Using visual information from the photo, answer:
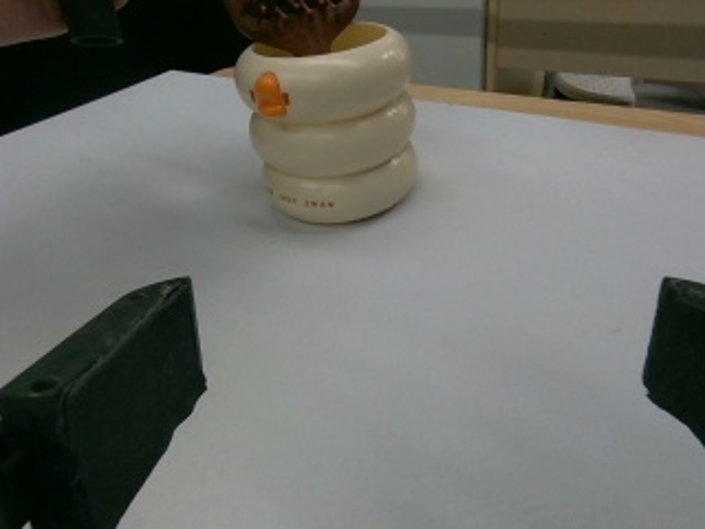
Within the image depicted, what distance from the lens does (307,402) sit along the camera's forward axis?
0.199 metres

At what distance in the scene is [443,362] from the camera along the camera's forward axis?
206mm

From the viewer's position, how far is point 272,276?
26.9 cm

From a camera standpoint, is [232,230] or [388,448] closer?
[388,448]

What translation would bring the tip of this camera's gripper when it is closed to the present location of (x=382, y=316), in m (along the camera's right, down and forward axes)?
(0.000, 0.019, 0.121)

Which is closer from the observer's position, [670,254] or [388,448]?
[388,448]

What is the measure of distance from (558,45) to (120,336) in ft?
4.963

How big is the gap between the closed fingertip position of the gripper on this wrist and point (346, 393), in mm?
101

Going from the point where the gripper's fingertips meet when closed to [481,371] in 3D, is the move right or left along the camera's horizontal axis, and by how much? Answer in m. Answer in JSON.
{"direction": "right", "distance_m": 0.039}

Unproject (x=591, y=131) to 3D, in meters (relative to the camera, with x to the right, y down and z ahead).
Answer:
(0.187, -0.104, 0.363)

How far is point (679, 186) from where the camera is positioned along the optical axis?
0.942 ft

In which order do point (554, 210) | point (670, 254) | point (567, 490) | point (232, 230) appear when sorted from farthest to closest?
point (232, 230) → point (554, 210) → point (670, 254) → point (567, 490)

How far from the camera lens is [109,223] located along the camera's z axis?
340 millimetres

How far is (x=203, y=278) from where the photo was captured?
275mm

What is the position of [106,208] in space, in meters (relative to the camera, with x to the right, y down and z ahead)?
(-0.179, -0.041, 0.358)

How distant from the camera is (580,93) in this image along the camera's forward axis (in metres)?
1.743

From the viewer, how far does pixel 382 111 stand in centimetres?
26.7

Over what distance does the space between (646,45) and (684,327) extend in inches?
56.25

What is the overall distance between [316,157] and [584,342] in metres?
0.165

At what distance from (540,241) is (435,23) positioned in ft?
4.517

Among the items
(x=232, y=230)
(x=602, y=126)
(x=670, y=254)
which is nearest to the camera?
(x=670, y=254)

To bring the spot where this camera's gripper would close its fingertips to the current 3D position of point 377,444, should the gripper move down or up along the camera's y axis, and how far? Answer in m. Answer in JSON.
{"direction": "down", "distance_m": 0.061}

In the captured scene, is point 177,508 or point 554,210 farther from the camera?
point 554,210

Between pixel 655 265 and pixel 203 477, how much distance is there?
0.229 m

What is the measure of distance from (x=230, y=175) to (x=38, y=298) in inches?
6.11

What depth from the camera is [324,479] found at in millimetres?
172

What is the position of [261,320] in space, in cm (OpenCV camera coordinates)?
(-4.5, 2.8, 24.2)
